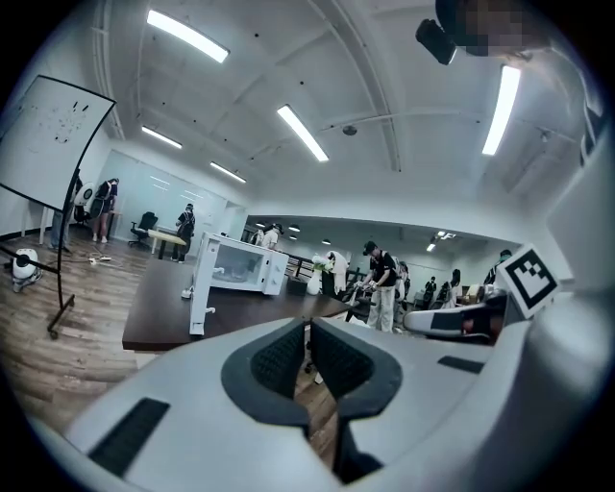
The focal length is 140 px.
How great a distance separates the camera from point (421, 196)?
8.045 ft

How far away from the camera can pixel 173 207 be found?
3.61 metres

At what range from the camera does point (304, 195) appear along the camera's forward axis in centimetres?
433.8

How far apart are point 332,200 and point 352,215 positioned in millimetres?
738

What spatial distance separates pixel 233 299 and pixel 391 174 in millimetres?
3767

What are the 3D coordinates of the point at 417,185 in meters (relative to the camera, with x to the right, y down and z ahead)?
(2.359, -1.277, 2.525)

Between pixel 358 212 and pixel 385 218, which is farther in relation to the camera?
pixel 358 212

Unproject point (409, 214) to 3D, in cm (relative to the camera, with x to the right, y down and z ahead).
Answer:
(208.3, -62.8, 254.4)

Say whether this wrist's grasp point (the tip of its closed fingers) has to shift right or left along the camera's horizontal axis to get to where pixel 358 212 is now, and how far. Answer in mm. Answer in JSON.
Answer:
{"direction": "right", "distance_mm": 1205}

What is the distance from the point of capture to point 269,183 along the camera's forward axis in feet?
18.09

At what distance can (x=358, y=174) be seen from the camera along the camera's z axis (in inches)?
132.84

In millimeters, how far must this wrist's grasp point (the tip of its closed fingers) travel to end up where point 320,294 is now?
1175

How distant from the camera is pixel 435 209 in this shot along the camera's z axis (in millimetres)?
2246

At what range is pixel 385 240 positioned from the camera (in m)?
5.31

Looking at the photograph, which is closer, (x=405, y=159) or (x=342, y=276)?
(x=342, y=276)

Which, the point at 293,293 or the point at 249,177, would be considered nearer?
the point at 293,293

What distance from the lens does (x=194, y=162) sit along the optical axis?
3.81 meters

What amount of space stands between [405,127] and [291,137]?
101.34 inches

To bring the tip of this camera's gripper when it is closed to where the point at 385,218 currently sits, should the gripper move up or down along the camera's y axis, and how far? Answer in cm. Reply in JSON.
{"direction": "up", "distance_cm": 63.0}

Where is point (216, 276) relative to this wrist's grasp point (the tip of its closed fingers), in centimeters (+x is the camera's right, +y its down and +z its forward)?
(-47.5, 10.5, 56.7)

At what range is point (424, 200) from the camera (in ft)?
7.91

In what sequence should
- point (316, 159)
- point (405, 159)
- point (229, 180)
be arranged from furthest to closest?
point (229, 180) → point (316, 159) → point (405, 159)

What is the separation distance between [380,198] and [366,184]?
510mm

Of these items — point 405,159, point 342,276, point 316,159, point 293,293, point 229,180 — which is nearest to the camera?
point 293,293

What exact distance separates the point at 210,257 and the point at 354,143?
140.11 inches

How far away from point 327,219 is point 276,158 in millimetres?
2563

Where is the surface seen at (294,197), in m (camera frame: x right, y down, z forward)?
(-0.395, -1.572, 4.568)
